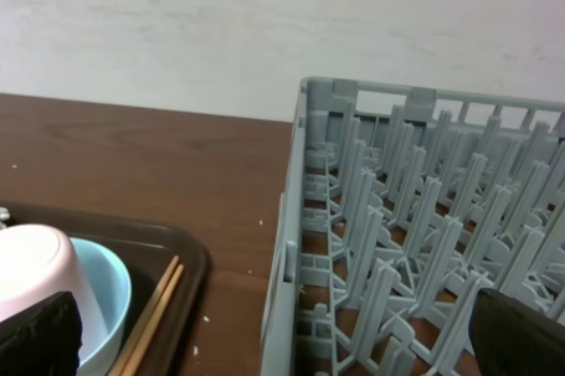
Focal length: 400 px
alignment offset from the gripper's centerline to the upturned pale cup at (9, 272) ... 133 mm to the left, 59 mm down
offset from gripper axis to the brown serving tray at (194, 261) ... 63 mm to the left, 138 mm down
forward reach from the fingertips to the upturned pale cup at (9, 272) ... 94 mm
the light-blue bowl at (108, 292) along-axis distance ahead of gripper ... 139 mm
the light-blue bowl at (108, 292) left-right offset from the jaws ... 106 mm to the left
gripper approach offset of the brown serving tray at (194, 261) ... 214 mm
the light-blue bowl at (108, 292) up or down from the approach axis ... down
